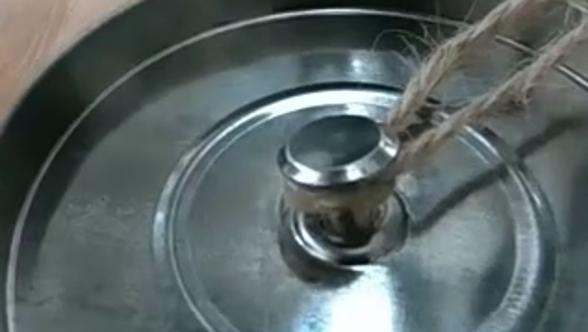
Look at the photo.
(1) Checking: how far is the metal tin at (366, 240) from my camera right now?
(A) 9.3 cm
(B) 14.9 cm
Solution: A
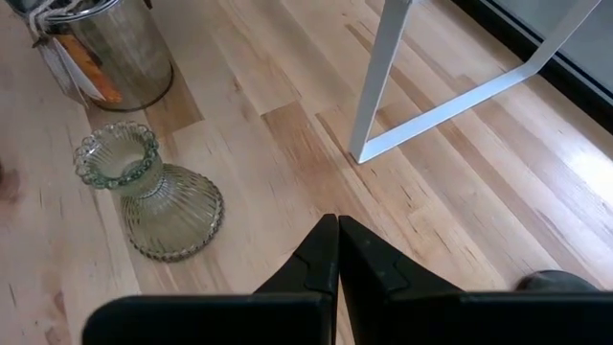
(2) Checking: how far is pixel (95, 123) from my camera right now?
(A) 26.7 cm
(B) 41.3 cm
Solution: A
